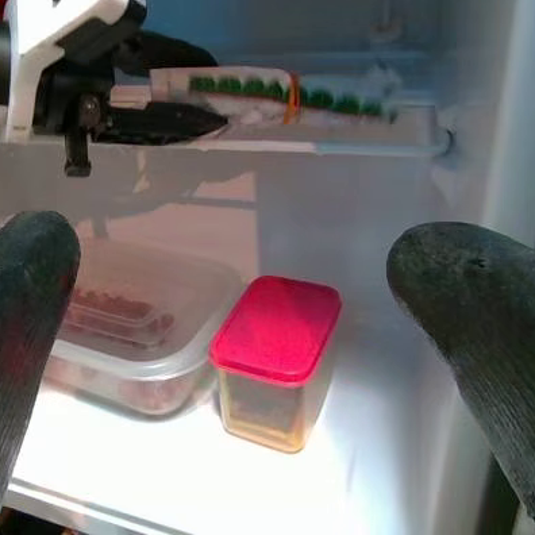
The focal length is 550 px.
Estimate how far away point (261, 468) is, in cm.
31.2
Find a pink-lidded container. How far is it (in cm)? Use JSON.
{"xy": [270, 351], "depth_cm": 30.4}
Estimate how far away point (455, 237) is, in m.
0.087
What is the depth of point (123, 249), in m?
0.463
